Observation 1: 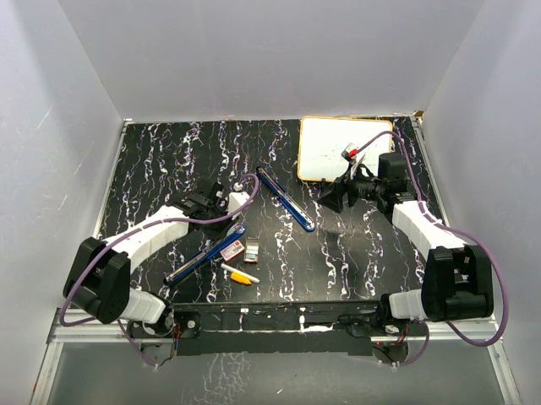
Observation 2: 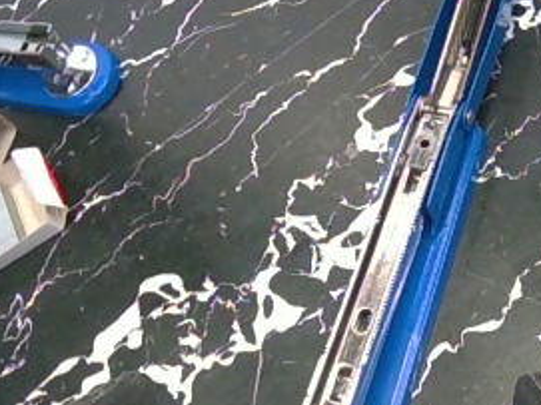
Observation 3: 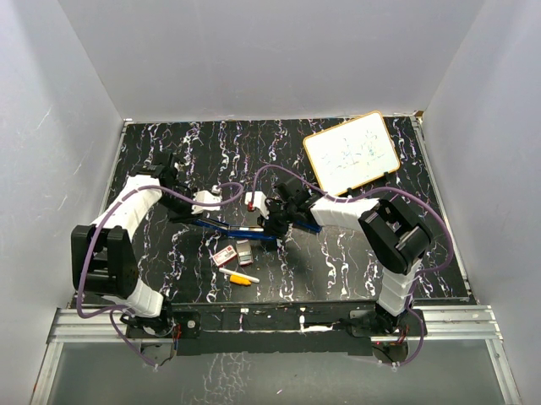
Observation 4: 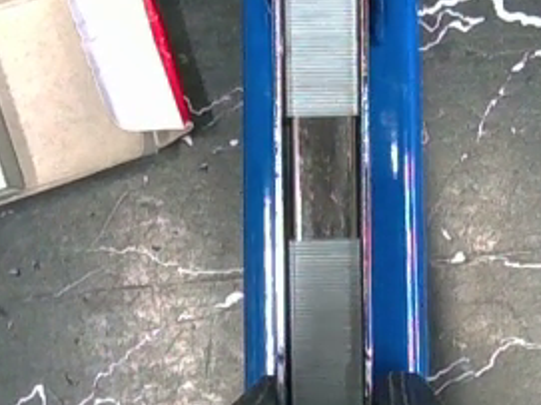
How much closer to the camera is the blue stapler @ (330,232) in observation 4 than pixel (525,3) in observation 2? 19 cm.
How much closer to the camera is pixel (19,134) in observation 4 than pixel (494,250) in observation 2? 12 cm.
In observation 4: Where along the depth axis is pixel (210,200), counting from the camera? Around 16 cm.
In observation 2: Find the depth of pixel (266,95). Around 36 cm.
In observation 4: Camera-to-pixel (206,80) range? Around 16 cm.
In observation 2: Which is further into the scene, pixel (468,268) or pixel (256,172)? Pixel (256,172).
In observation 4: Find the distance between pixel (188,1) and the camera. Around 16 cm.
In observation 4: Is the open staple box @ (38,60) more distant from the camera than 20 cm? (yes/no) No.
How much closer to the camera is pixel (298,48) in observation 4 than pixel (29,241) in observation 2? 23 cm.
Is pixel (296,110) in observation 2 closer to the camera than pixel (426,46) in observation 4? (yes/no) No.
